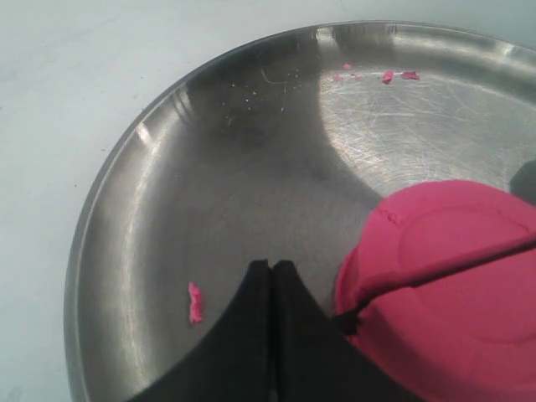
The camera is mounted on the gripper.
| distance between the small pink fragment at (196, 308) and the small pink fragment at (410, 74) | 168 mm |
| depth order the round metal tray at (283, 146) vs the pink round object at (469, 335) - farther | the round metal tray |
